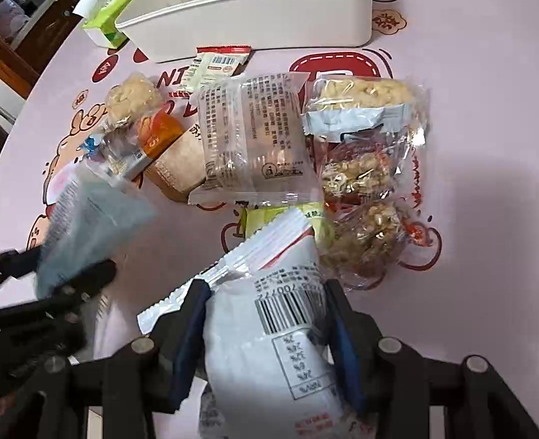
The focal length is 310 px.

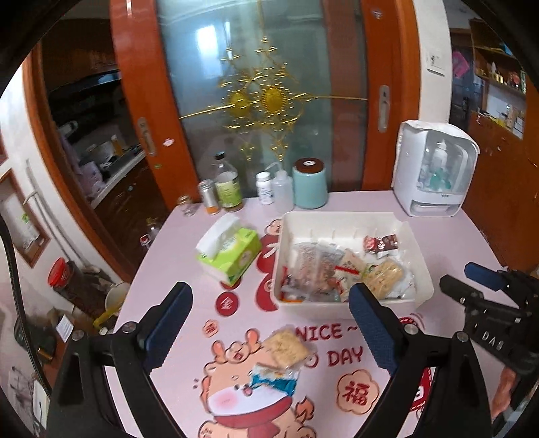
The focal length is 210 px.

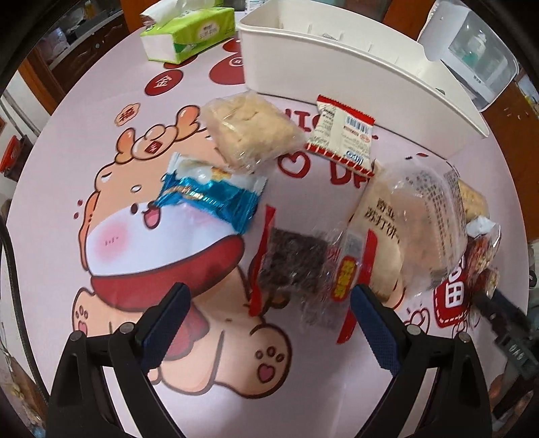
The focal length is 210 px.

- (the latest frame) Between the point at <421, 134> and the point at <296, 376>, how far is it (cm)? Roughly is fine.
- Roughly 29 cm.
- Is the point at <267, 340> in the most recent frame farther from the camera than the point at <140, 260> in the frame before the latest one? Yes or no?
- No.
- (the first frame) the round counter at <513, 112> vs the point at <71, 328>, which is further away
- The round counter at <513, 112>.
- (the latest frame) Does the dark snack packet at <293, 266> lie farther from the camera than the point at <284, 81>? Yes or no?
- No.
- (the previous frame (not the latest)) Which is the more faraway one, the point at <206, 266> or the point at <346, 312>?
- The point at <206, 266>.
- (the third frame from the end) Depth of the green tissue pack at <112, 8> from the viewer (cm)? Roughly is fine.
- Roughly 38 cm.
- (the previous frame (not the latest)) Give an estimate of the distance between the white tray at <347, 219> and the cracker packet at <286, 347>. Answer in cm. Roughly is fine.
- Roughly 33 cm.
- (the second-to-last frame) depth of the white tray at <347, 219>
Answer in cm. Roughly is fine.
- Roughly 49 cm.
